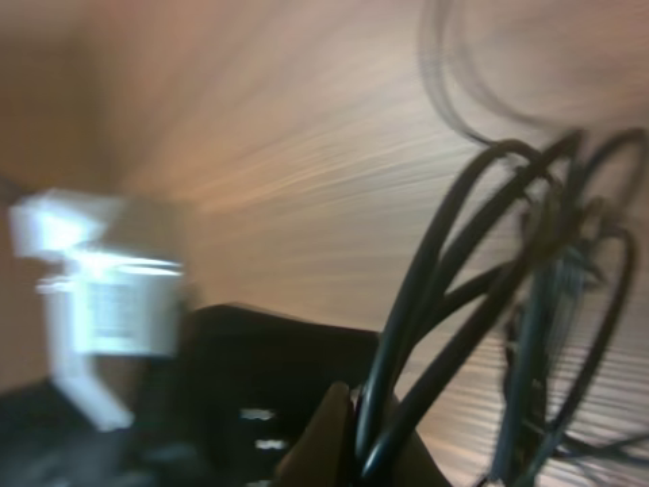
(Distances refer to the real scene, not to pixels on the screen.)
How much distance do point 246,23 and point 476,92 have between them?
249 mm

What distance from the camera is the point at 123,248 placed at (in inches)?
5.36

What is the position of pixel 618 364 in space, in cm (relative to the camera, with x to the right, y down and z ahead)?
(15.9, 6.6, 22.2)

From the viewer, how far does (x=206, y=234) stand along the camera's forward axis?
22.72 inches

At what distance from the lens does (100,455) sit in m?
0.153

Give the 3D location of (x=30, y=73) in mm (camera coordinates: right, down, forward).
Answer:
(-537, -312, 849)

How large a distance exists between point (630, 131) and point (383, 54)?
0.164m

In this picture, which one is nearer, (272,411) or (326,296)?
(272,411)

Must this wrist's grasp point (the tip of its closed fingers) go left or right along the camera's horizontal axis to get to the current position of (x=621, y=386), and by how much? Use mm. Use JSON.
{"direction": "right", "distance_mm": 153}

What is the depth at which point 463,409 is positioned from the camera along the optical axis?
0.314 meters

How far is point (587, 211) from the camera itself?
218mm

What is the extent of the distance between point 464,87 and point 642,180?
111mm

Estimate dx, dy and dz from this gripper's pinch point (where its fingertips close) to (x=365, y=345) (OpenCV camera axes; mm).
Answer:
(10, 10, 96)

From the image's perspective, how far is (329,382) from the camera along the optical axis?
0.580ft

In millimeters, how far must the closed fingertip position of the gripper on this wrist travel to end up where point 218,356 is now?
93

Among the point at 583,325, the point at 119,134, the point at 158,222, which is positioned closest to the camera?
the point at 158,222

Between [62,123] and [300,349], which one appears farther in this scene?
[62,123]

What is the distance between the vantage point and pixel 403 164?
0.997 ft

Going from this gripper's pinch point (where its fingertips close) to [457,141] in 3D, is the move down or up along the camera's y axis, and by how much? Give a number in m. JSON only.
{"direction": "up", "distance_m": 0.098}

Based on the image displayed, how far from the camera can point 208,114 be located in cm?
49.8

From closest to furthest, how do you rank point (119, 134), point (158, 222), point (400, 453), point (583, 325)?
point (400, 453)
point (158, 222)
point (583, 325)
point (119, 134)

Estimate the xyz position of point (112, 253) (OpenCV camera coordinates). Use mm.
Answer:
(-61, 3, 133)

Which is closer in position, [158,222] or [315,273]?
[158,222]

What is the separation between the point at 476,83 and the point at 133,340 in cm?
22.0

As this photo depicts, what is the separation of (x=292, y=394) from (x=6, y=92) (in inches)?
36.12

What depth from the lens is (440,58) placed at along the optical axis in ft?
0.863

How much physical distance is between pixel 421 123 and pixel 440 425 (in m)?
0.229
